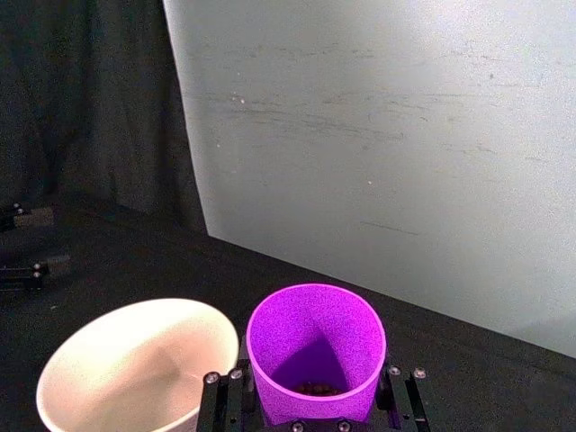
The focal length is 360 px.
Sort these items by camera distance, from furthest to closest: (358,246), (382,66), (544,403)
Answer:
(358,246) → (382,66) → (544,403)

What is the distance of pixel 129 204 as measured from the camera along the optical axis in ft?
2.945

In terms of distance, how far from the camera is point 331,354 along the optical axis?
0.539 feet

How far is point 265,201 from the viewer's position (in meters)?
0.880

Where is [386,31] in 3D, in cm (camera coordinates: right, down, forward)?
(17.1, -31.8, 60.5)

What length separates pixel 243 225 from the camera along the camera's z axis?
953mm

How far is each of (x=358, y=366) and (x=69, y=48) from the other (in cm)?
85.3

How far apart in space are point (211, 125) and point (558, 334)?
0.852m

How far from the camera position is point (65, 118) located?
0.764m

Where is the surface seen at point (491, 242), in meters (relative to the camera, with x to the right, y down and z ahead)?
(0.368, 0.047, 0.634)

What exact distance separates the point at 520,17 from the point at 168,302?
601mm

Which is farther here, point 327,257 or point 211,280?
point 327,257

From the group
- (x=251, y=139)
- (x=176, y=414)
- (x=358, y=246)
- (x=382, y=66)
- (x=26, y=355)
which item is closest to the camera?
(x=176, y=414)

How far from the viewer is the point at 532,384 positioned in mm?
322

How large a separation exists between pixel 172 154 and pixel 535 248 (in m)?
0.770

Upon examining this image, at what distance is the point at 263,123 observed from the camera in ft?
2.642

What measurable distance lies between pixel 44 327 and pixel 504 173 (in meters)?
0.696

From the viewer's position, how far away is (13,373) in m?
0.349

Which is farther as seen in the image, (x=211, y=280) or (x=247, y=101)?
(x=247, y=101)

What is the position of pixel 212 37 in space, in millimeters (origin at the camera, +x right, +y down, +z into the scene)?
(-169, -407, 799)

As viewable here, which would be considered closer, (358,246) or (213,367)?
(213,367)

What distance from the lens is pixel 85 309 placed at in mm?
432

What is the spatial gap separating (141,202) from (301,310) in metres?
0.840
